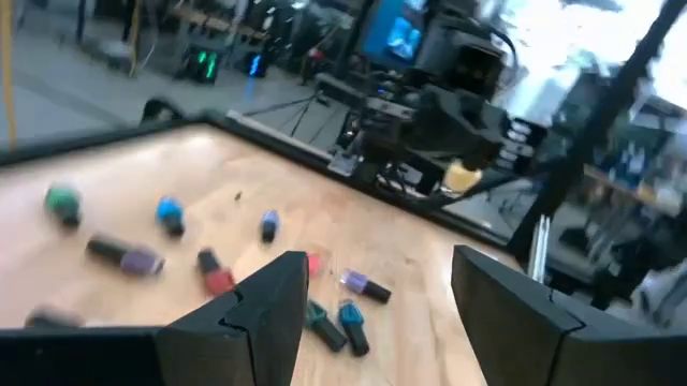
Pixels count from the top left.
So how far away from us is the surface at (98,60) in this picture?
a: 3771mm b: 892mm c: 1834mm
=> a: 3771mm
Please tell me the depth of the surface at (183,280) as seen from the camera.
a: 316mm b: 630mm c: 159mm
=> a: 316mm
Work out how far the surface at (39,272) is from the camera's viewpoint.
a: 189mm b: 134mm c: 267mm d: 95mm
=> c: 267mm
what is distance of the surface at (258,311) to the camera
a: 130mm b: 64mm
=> b: 64mm
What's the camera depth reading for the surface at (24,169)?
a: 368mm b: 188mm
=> a: 368mm
